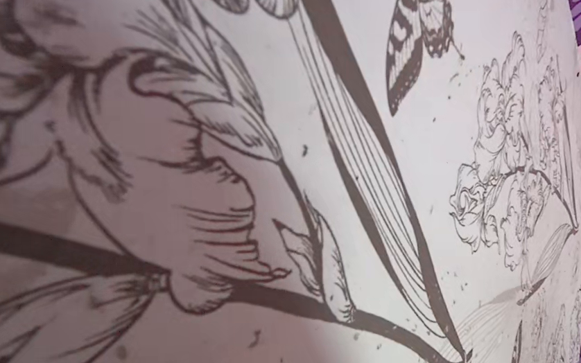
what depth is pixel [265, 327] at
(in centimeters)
12 cm.

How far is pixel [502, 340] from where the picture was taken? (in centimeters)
27 cm.

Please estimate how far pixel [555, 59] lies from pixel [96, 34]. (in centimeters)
34 cm.

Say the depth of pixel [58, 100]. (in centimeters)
8 cm.

